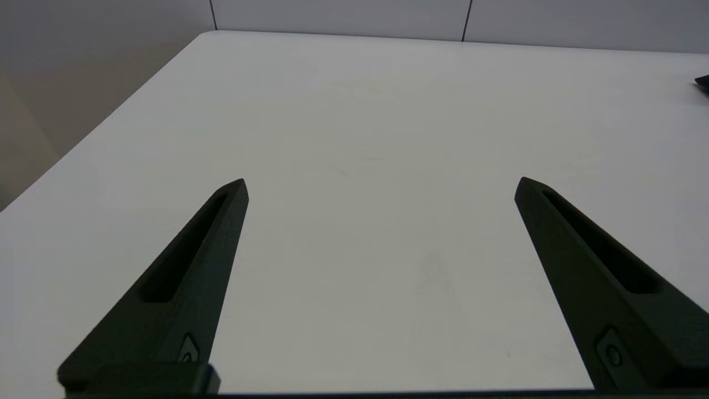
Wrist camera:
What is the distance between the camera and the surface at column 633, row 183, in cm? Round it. About 32 cm.
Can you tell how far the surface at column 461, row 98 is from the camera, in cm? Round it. About 43 cm.
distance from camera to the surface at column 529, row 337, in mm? About 207 mm.
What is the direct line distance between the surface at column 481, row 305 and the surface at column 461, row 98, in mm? About 283 mm.
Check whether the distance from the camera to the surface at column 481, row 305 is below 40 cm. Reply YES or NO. YES.
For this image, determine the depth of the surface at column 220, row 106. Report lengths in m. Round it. About 0.40 m.
